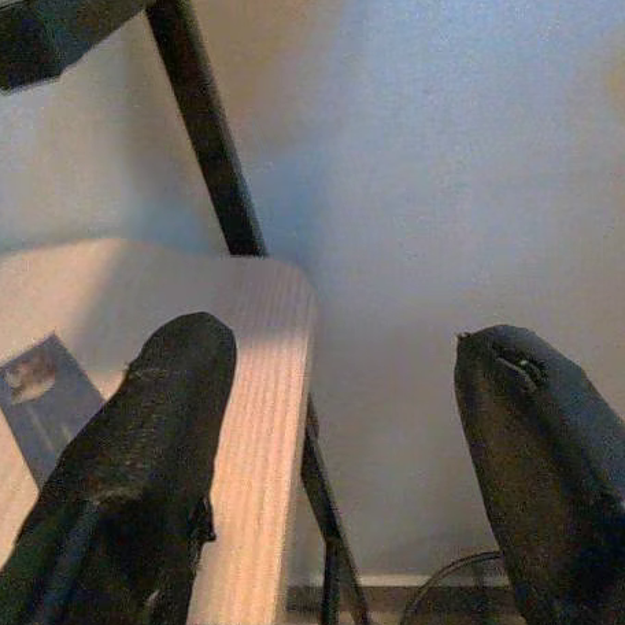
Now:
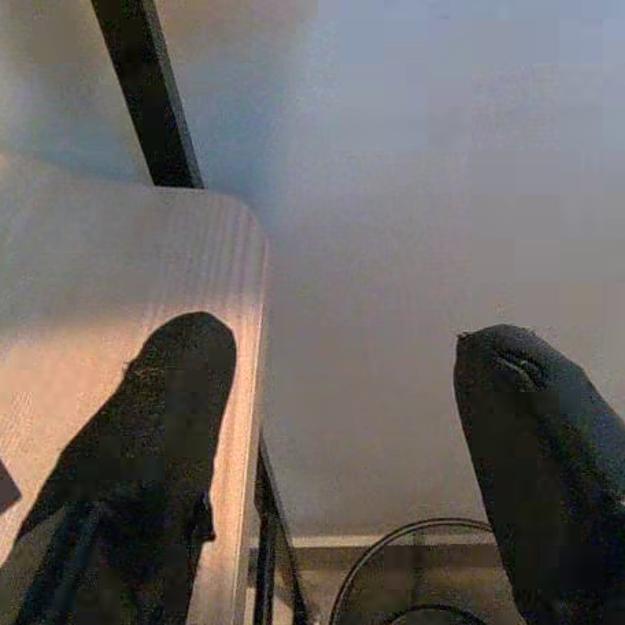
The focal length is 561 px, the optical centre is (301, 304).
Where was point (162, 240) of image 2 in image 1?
[237, 296]
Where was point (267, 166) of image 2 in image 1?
[316, 236]
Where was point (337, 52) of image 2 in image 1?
[365, 150]
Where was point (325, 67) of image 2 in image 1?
[356, 161]
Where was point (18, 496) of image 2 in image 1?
hidden
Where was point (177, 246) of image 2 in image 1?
[248, 299]
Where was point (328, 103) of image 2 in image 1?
[360, 187]
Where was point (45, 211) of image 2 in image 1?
[153, 278]
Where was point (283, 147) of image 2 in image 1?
[327, 221]
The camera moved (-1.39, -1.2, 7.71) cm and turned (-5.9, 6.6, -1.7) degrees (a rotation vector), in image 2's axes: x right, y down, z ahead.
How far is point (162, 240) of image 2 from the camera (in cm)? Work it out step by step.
Same point in image 1: (237, 296)
Lens distortion: small
Without the rotation = (237, 296) rotated by (5.9, -6.6, 1.7) degrees = (171, 234)
Disparity in x = 171 − 162 = 9 px, too small to triangulate
Depth ≈ 23.1 cm
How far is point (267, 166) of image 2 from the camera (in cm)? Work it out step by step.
Same point in image 1: (316, 236)
Lens distortion: small
Without the rotation = (316, 236) rotated by (5.9, -6.6, 1.7) degrees = (254, 176)
Disparity in x = 254 − 267 = -13 px
Pixels from centre = 254 − 301 = -47 px
Depth = (focal length × move right − pixels from centre × move ahead) / disparity = (561 × (-1.39) − (-47) × 7.71) / (-13) = (-779.79 − (-362.37)) / (-13) = -417.42 / (-13) = 32.1 cm
